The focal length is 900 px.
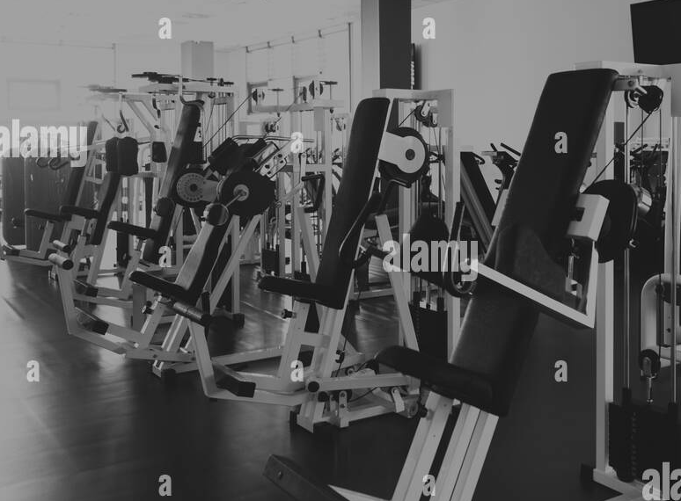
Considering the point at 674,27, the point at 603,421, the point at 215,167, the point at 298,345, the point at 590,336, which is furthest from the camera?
the point at 674,27

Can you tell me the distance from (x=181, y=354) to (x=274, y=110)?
2135 mm

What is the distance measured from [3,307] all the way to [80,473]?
3822 millimetres

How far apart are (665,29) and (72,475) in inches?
285

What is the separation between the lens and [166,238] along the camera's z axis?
5147 millimetres

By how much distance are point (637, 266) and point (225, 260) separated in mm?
2813

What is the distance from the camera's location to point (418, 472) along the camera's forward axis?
213cm

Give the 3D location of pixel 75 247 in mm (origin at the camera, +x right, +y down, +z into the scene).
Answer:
(-1886, -15, 6684)

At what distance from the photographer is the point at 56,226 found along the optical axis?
26.0 feet

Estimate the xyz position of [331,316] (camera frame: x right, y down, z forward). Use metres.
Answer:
(-0.04, 0.27, 3.71)

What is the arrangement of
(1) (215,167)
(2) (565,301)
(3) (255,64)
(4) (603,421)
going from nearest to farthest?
1. (2) (565,301)
2. (4) (603,421)
3. (1) (215,167)
4. (3) (255,64)

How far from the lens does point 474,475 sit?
7.06 ft

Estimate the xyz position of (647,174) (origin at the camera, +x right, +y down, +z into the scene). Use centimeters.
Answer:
(196, -49, 563)

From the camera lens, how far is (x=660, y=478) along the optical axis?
262cm

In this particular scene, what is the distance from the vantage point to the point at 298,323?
3.76 m

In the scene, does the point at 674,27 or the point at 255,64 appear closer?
the point at 674,27

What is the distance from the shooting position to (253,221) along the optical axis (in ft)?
15.8

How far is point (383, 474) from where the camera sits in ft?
10.2

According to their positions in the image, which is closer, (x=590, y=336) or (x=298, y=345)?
(x=298, y=345)

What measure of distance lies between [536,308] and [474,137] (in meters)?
9.50

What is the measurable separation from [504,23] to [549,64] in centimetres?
102

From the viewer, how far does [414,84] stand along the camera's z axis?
12087 mm
